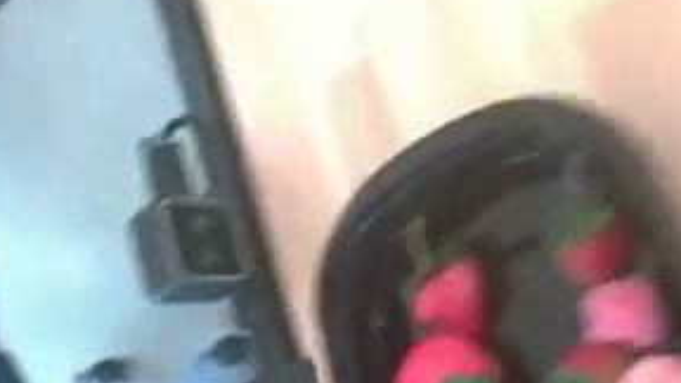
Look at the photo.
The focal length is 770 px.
> Please tell me the depth of the surface at 334,299 as seen from the camera. Measure in cm. Round it.
about 31 centimeters
> From the camera's point of view, is the surface at 372,367 or the surface at 365,100 farther away?
the surface at 365,100
> For this image, is the camera closer to the surface at 611,325 or not, when compared with the surface at 67,296?
yes
